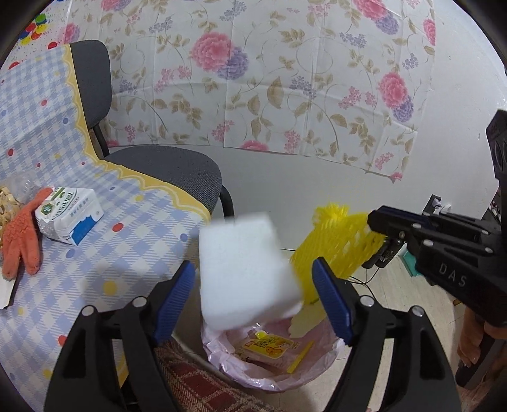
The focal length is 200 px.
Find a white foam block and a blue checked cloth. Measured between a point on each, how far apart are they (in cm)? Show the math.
White foam block: pixel (249, 282), depth ≈ 13.2 cm
Blue checked cloth: pixel (115, 266), depth ≈ 15.1 cm
Difference across the image ≈ 13.3 cm
Depth difference = 15.1 - 13.2 = 1.9 cm
Total distance = sqrt(difference across the image^2 + depth difference^2) = sqrt(13.3^2 + 1.9^2) = 13.4 cm
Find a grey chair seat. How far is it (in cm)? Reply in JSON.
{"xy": [187, 169], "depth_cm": 29.3}
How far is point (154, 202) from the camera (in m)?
0.226
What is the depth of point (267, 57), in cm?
36.1
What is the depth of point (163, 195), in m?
0.237
